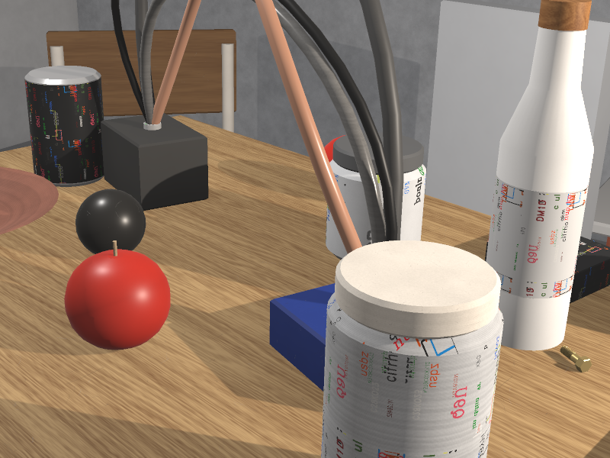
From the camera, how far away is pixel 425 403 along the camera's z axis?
357mm

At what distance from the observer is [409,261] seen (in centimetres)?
38.6

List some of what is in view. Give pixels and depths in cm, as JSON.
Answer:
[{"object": "ball", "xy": [110, 221], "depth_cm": 67.9}, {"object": "bolt", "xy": [576, 359], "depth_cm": 56.6}]

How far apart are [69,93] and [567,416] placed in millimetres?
555

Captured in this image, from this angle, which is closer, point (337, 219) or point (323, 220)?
point (337, 219)

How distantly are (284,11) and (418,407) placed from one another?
1.026ft

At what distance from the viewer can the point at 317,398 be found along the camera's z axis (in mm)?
527

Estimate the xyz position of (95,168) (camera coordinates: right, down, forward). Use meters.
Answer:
(-0.214, -0.062, 0.875)

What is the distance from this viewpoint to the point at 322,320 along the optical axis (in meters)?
0.543

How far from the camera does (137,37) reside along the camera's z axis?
81.9cm

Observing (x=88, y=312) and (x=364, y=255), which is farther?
(x=88, y=312)

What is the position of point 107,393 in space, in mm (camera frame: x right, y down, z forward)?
(-121, 101, 527)

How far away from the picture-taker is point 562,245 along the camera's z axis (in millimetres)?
560

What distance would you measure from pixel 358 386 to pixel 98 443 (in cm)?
18.8

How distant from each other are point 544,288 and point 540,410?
0.087 m

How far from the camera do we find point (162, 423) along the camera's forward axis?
50.0 centimetres

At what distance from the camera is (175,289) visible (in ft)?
2.167

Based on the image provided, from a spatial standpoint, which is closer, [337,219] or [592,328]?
[337,219]
